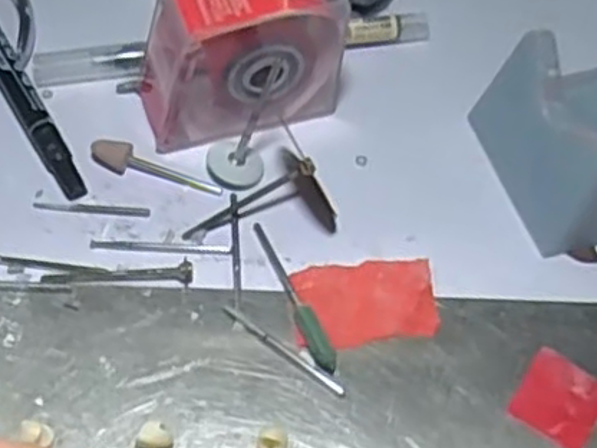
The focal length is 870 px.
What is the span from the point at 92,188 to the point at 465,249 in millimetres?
122

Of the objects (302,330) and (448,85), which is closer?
(302,330)

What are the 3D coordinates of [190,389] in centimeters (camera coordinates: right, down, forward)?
(-3.1, 4.7, 24.7)

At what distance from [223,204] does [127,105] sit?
0.054m

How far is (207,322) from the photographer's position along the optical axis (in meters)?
0.259

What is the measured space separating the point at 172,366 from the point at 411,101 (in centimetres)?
13.1

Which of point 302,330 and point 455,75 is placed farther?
point 455,75

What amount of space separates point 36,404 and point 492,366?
132mm

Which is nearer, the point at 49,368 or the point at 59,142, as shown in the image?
the point at 49,368

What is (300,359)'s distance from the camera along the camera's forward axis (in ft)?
0.834

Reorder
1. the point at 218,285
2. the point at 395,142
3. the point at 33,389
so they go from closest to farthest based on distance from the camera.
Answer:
the point at 33,389 < the point at 218,285 < the point at 395,142

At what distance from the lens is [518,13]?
0.344m

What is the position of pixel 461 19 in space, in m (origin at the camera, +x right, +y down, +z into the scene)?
(0.061, -0.077, 0.338)

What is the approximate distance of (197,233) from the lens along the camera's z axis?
27.6cm

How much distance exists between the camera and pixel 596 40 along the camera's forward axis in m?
0.331

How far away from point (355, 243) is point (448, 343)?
0.043m

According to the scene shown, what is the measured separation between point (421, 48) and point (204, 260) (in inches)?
4.73

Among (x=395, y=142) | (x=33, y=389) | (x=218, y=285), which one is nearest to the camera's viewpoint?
(x=33, y=389)

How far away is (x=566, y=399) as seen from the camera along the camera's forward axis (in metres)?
0.255

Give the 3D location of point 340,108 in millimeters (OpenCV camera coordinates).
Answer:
(14, -40, 309)

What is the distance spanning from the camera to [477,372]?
257 mm

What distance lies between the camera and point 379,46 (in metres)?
0.326

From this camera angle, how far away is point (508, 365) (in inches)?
10.19
